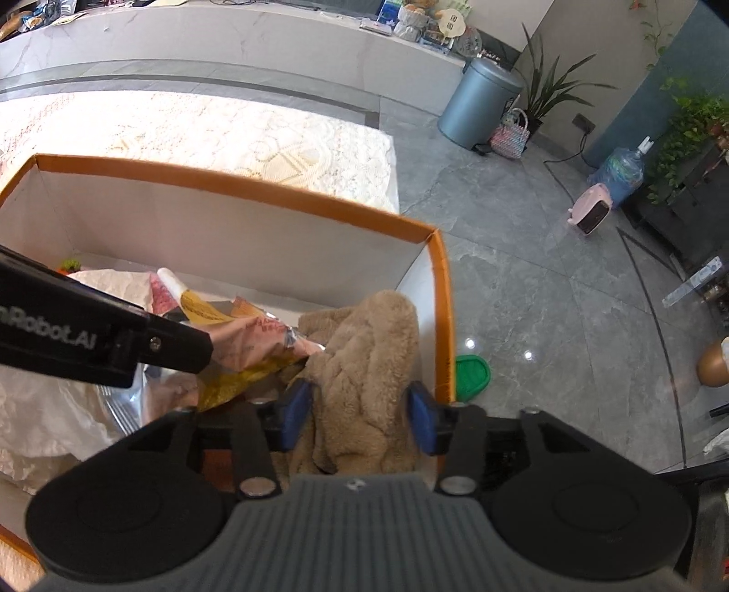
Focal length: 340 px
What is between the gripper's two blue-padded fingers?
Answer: A brown fuzzy item
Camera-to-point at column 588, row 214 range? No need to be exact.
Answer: The camera depth at the point at column 588, row 214 is 4 feet.
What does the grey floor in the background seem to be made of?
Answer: It seems to be made of polished stone or marble-look tiles.
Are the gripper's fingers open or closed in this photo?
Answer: Open, with a gap between them
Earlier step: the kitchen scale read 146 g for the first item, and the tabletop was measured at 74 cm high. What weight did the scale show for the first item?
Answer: 146 g
